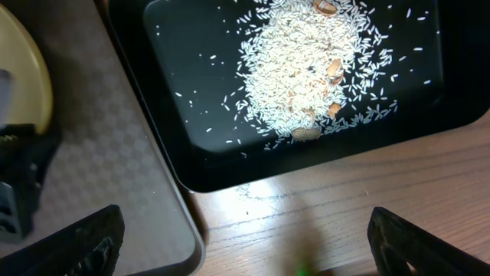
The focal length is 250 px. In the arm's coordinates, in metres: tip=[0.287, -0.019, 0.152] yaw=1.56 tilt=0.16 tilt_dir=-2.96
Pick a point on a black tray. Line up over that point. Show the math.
Black tray: pixel (441, 106)
Going straight down, the gripper lands at: (248, 127)
Error right in the picture: about 0.184 m
Error up in the picture: about 0.025 m
Picture right, in the arm's axes = (cos(yaw), sin(yaw)) = (cos(1.56), sin(1.56)) = (0.011, 1.000)
Picture up, in the arm's axes = (-sin(yaw), cos(yaw)) = (-1.000, 0.011)
Move = error right * picture right + error up * picture up = 0.184 * (0.011, 1.000) + 0.025 * (-1.000, 0.011) = (-0.023, 0.184) m
New position = tip + move = (0.287, -0.019) + (-0.023, 0.184) = (0.264, 0.165) m
Distance to move = sqrt((-0.023)^2 + 0.184^2) = 0.185 m
Already lined up (within 0.02 m)? 0.185 >= 0.02, so no
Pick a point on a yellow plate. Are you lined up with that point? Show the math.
Yellow plate: pixel (29, 106)
Going straight down, the gripper lands at: (248, 127)
Error right in the picture: about -0.229 m
Error up in the picture: about 0.020 m
Picture right, in the arm's axes = (cos(yaw), sin(yaw)) = (cos(1.56), sin(1.56)) = (0.011, 1.000)
Picture up, in the arm's axes = (-sin(yaw), cos(yaw)) = (-1.000, 0.011)
Move = error right * picture right + error up * picture up = -0.229 * (0.011, 1.000) + 0.020 * (-1.000, 0.011) = (-0.023, -0.229) m
New position = tip + move = (0.287, -0.019) + (-0.023, -0.229) = (0.264, -0.248) m
Distance to move = sqrt((-0.023)^2 + (-0.229)^2) = 0.230 m
Lined up (within 0.02 m)? 0.230 >= 0.02, so no
